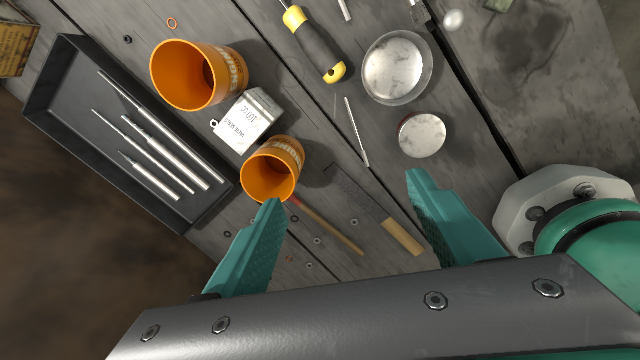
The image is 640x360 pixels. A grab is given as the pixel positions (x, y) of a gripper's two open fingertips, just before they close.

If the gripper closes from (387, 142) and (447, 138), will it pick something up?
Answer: Yes

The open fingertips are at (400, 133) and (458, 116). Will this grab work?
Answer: No

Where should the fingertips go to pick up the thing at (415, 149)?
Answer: [[395, 152], [441, 110]]

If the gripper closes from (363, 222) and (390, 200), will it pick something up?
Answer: Yes

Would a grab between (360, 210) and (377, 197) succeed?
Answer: Yes

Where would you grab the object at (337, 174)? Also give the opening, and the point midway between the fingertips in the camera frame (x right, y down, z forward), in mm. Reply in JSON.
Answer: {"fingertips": [[367, 220], [388, 204]], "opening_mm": 49, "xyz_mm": [101, 57, 444]}

